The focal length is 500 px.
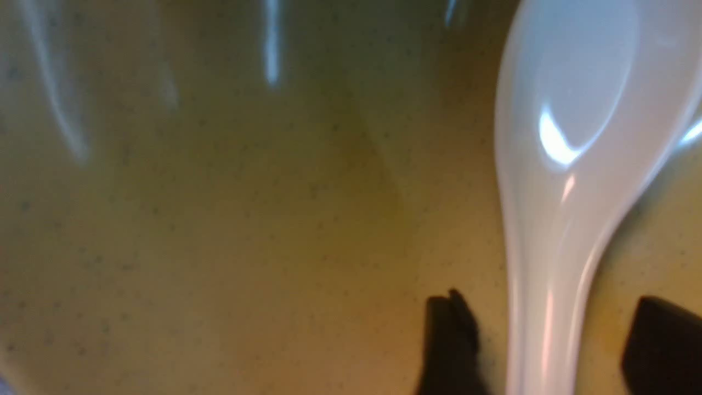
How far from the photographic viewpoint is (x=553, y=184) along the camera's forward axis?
155mm

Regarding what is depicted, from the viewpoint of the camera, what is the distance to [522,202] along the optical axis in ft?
0.507

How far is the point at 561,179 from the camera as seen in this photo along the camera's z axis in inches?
6.12

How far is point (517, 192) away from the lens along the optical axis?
0.155 m
